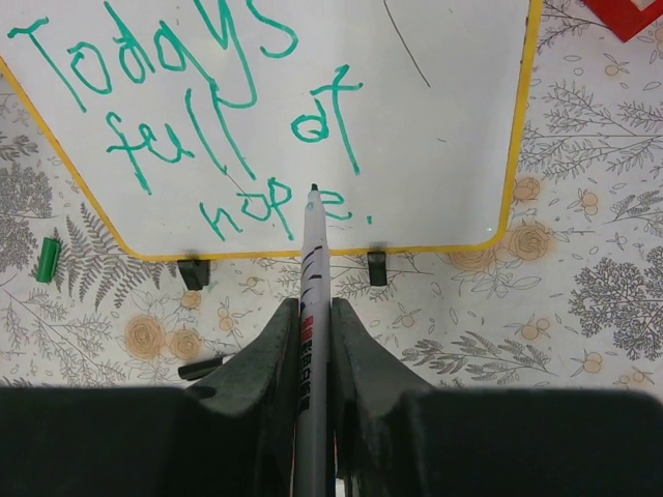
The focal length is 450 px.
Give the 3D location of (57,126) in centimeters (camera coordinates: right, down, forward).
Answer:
(-17.9, -7.9, 28.5)

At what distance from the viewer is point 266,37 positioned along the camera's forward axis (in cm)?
23.3

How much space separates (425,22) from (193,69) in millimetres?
127

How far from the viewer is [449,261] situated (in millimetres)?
348

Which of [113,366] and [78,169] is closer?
[78,169]

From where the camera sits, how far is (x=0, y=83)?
0.44m

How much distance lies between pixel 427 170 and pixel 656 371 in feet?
0.72

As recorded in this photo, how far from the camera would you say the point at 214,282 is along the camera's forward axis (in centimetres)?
38.3

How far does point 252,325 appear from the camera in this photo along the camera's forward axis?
375mm

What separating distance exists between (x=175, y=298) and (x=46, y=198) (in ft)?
0.56

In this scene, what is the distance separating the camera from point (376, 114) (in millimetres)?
258

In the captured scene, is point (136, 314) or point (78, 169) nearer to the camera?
point (78, 169)

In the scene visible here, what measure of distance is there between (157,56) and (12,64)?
0.303 feet

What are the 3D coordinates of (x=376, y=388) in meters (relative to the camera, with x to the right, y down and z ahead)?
(0.008, 0.024, 0.078)

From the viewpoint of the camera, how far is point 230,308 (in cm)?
37.9

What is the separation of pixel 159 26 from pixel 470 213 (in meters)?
0.22

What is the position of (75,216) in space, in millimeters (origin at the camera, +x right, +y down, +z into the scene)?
(-243, -30, 413)

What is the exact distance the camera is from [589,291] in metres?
0.33

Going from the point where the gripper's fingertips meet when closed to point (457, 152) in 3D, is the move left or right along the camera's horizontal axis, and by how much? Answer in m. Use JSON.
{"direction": "right", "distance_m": 0.080}

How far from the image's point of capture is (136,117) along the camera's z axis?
27.5cm

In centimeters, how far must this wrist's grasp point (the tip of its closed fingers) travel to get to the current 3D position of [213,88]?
16.8

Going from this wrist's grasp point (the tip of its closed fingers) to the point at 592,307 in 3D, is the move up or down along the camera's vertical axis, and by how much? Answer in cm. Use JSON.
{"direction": "down", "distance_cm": 2.3}

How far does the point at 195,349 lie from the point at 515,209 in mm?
286

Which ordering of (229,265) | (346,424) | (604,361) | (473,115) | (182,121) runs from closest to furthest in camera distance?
1. (346,424)
2. (473,115)
3. (182,121)
4. (604,361)
5. (229,265)

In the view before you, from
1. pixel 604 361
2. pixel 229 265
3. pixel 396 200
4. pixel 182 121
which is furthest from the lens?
pixel 229 265

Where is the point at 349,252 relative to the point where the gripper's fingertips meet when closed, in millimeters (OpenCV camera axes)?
(19, -17, 194)
